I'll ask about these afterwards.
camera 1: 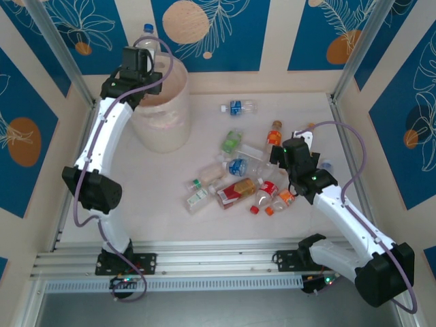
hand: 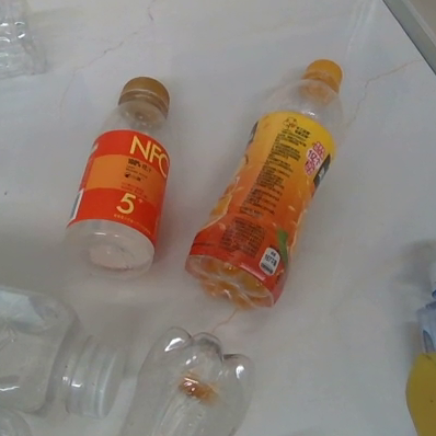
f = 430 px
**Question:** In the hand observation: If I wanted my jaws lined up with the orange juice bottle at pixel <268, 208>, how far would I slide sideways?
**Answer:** 4.5 centimetres right.

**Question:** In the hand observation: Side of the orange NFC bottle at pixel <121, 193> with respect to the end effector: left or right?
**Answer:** Left.

